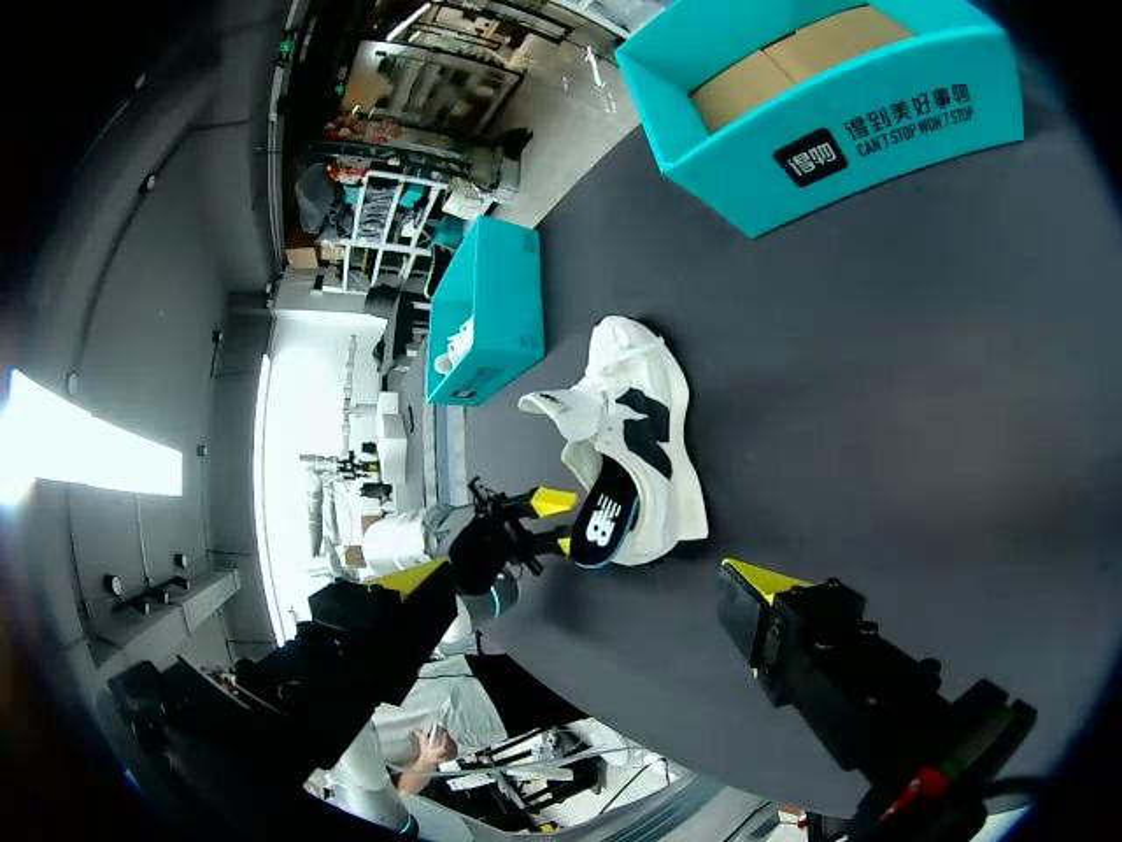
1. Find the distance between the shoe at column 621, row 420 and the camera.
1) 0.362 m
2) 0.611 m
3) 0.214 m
1) 0.362 m
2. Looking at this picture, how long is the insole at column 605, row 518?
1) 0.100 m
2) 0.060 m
1) 0.100 m
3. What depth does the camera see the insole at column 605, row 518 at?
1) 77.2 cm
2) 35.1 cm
2) 35.1 cm
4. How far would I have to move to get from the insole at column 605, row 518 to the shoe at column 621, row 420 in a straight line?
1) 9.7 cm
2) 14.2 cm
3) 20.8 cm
1) 9.7 cm
